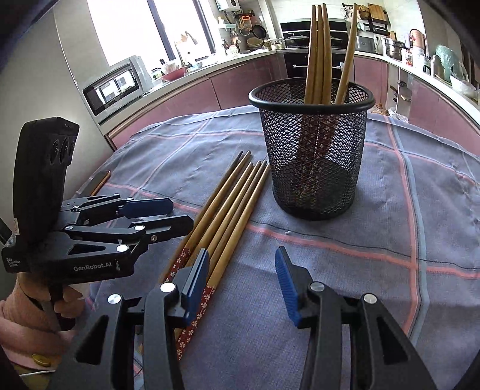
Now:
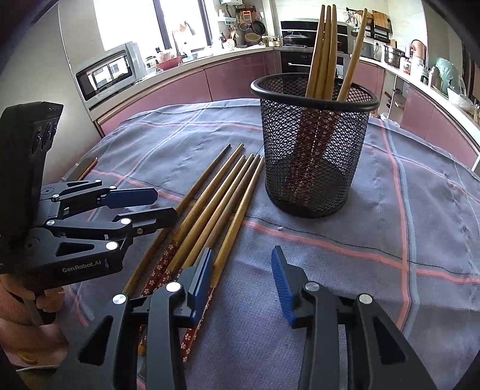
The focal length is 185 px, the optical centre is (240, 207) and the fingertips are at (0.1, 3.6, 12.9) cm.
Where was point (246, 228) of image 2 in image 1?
[255, 234]
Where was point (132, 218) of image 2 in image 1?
[146, 226]
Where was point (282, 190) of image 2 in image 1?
[288, 195]
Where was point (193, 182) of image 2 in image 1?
[204, 192]
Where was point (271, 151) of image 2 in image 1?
[275, 158]
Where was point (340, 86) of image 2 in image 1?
[338, 87]
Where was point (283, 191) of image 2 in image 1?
[289, 195]
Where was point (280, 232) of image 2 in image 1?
[288, 236]
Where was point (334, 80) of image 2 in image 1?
[332, 81]
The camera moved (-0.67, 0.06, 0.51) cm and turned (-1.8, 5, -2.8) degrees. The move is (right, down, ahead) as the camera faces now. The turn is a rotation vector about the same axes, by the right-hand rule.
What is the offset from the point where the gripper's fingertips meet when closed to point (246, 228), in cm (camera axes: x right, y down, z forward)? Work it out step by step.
In image 1: (255, 234)
Lens distortion: small
With the camera's turn undone = (255, 234) rotated by (1.8, -5, 2.8) degrees = (238, 228)
Parallax in x = 238 - 246 = -8 px, too small to triangulate
Depth by eye ≈ 14.6 cm
Right of the camera = (x - centre x) · depth / focal length = (246 - 240) · 14.6 / 185 = 0.5 cm
Down from the camera = (y - centre y) · depth / focal length = (228 - 207) · 14.6 / 185 = 1.7 cm
Offset = (right, down, depth) - fingertips = (0.5, 1.7, 14.6) - (0.1, 3.6, 12.9) = (0.4, -1.9, 1.7) cm
Would the fingertips close on that exact spot? no
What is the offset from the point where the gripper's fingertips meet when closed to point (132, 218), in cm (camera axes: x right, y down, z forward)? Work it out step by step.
In image 1: (146, 226)
Lens distortion: too large to triangulate
Depth by eye ≈ 12.1 cm
Right of the camera ≈ -8.1 cm
Down from the camera ≈ 0.8 cm
Offset = (right, down, depth) - fingertips = (-8.1, 0.8, 12.1) - (0.1, 3.6, 12.9) = (-8.2, -2.8, -0.8) cm
Would the fingertips close on that exact spot? no
